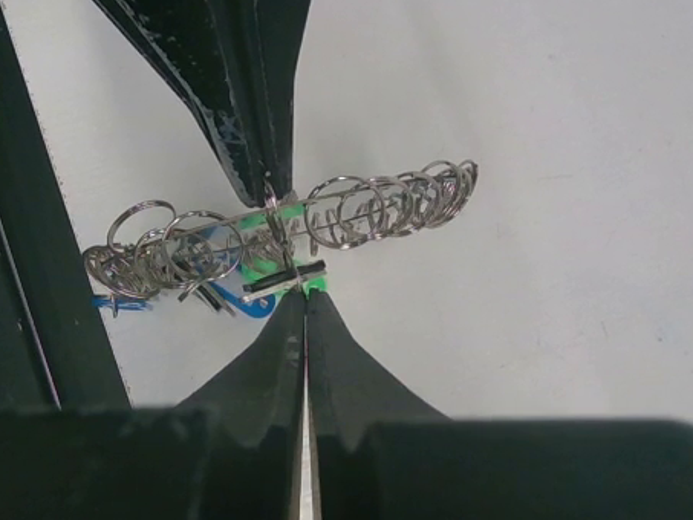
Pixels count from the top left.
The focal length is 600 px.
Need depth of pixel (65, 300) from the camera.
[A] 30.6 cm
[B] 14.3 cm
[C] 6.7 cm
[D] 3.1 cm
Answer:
A
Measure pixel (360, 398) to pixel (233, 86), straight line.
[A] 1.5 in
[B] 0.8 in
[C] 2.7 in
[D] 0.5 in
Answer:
C
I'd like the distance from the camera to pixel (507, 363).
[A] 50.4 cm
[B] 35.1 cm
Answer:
B
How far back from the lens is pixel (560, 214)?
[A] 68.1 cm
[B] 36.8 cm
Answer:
B
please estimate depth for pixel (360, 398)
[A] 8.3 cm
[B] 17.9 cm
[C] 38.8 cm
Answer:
A
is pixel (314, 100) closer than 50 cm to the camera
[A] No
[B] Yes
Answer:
B
